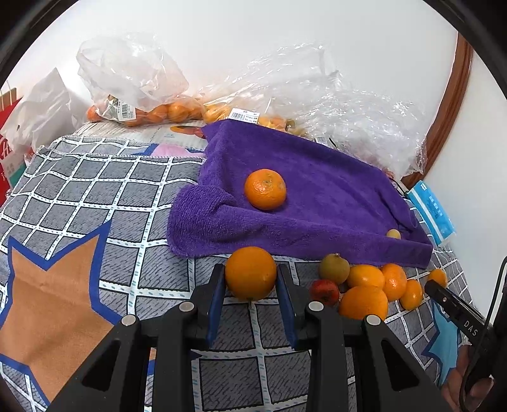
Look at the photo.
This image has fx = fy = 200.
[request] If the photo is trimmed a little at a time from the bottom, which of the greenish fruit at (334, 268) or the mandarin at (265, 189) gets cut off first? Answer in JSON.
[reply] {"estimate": "the greenish fruit"}
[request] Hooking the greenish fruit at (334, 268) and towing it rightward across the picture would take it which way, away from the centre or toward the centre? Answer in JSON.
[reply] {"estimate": "away from the centre"}
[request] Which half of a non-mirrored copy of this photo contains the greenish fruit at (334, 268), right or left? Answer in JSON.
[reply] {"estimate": "right"}
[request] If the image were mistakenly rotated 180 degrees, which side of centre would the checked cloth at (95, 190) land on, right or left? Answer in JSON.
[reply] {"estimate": "right"}
